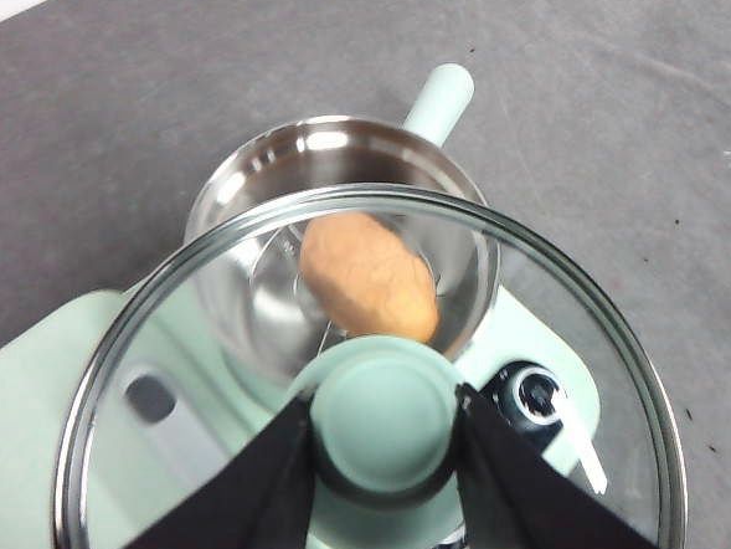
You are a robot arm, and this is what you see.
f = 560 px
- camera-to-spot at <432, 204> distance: 6.5 inches
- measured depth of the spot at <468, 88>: 14.4 inches
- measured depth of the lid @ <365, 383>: 4.2 inches
